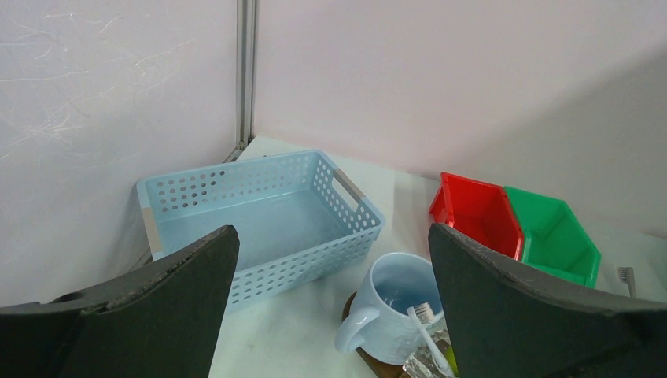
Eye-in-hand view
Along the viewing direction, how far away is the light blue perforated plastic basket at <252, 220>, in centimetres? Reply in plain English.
Relative to the camera, the light blue perforated plastic basket at <252, 220> sits at a depth of 55.9 centimetres.
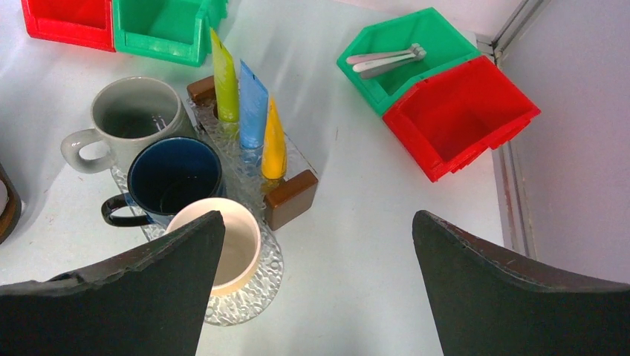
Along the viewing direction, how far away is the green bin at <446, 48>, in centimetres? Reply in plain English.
Relative to the camera, the green bin at <446, 48> sits at a depth of 50.2 centimetres.
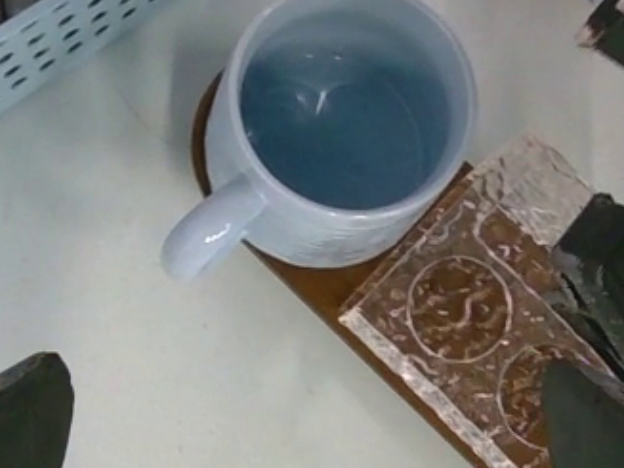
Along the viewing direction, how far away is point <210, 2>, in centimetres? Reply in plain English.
Relative to the camera, point <210, 2> sits at a depth of 41.3 centimetres.
